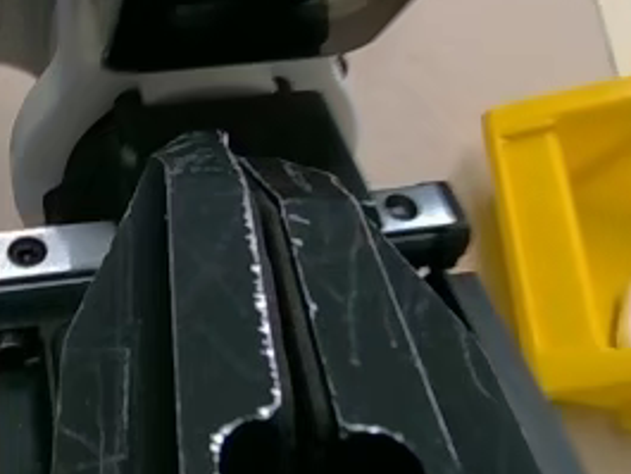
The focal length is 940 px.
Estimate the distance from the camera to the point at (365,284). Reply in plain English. That's 7.1 centimetres.
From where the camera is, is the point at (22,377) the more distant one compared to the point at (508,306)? No
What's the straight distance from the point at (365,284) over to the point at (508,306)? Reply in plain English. It comes to 31.5 centimetres.
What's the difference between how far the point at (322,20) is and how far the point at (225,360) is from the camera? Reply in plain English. The point at (322,20) sits 6.3 centimetres further back.
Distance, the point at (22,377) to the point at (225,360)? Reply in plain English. Approximately 6.6 centimetres.
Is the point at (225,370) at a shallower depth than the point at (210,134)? Yes
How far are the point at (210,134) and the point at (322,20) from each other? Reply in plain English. The distance is about 4.2 centimetres.
